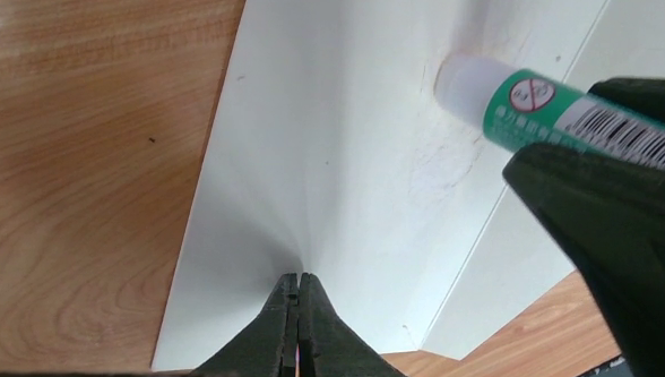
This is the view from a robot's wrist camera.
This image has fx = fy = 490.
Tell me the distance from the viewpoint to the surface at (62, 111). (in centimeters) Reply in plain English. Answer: Judging by eye, the surface at (62, 111) is 9.9 cm from the camera.
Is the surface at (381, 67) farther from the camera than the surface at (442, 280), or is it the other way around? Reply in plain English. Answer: Between the surface at (442, 280) and the surface at (381, 67), the one that lies farther from the camera is the surface at (442, 280).
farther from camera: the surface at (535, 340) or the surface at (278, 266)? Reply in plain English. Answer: Comparing the surface at (535, 340) with the surface at (278, 266), the object at greater depth is the surface at (535, 340).
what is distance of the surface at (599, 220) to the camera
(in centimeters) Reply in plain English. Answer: The range from the camera to the surface at (599, 220) is 9.7 cm.
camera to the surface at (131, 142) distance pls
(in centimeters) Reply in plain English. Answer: The camera is separated from the surface at (131, 142) by 10.8 cm.
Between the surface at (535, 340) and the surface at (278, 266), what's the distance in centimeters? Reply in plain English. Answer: The actual distance between the surface at (535, 340) and the surface at (278, 266) is close to 16.5 cm.
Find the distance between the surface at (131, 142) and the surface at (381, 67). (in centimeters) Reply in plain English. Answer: The direct distance between the surface at (131, 142) and the surface at (381, 67) works out to 6.5 cm.
